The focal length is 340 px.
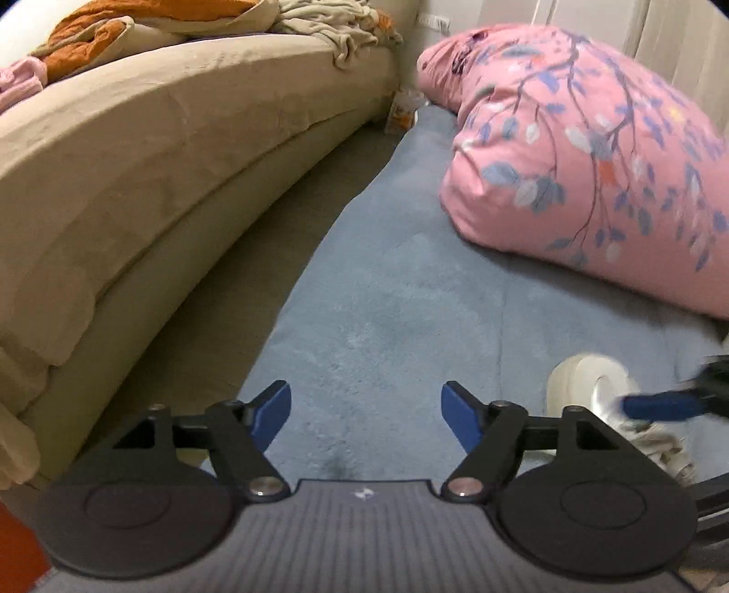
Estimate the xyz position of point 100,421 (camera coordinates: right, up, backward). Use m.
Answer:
(-0.461, -0.197, -0.430)

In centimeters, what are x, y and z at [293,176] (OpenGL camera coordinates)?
(-20.5, 38.0, -90.6)

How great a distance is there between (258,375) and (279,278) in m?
0.504

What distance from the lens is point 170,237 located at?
1.659 ft

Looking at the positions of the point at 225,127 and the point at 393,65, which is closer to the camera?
the point at 225,127

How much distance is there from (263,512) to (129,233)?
18.76 inches

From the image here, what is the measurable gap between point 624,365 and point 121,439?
44.6cm

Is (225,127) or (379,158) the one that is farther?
(379,158)

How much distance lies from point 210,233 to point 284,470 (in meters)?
0.568

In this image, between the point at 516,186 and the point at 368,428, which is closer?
the point at 368,428

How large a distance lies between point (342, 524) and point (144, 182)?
0.503 meters

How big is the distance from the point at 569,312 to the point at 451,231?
0.176 metres

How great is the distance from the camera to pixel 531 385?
272 millimetres

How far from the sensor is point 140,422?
0.080m

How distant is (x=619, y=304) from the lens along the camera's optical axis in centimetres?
37.9

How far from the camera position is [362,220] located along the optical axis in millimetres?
384

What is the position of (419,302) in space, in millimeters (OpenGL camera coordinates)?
(51, 6, -311)

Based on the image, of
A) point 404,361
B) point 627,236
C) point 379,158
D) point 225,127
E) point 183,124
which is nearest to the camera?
point 404,361

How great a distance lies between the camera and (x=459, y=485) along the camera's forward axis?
6.2 centimetres

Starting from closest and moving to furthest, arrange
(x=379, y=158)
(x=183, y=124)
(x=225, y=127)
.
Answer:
(x=183, y=124)
(x=225, y=127)
(x=379, y=158)

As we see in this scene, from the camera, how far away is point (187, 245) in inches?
21.93

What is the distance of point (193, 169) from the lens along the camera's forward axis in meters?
0.482

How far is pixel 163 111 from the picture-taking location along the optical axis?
361 mm
